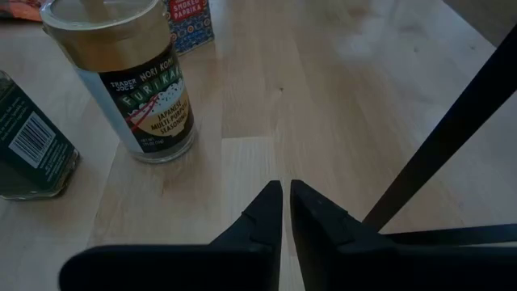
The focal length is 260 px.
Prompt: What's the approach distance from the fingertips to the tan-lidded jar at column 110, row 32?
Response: 45 millimetres

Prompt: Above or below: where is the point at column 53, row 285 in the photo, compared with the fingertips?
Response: Below

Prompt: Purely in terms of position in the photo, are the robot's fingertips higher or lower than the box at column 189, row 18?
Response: Lower

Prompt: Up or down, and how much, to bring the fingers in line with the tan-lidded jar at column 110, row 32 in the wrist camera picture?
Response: 63 millimetres up

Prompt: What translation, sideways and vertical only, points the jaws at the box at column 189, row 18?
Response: 89 millimetres to the left; 86 millimetres up

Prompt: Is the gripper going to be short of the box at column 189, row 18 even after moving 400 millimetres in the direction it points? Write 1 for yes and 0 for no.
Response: 0

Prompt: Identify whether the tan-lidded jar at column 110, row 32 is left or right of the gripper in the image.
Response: Left

